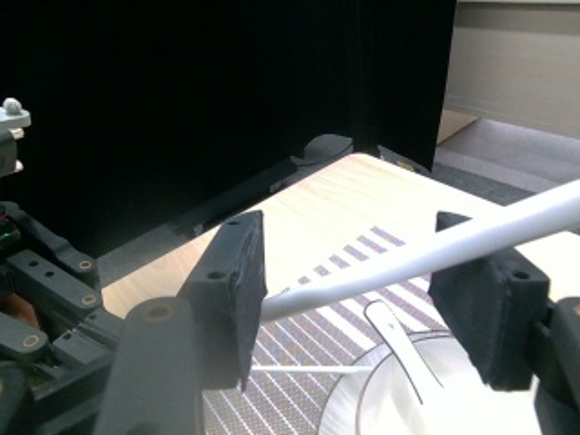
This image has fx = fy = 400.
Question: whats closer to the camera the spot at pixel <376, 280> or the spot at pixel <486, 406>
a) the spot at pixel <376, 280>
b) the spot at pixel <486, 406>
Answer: a

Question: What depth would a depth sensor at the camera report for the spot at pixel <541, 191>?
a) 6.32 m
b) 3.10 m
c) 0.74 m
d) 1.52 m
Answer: d

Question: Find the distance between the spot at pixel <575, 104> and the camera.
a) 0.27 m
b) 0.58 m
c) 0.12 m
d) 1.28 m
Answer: d

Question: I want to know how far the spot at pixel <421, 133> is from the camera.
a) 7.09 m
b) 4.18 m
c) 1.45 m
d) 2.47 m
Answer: c

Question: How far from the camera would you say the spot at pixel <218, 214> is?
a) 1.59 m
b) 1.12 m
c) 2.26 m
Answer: a

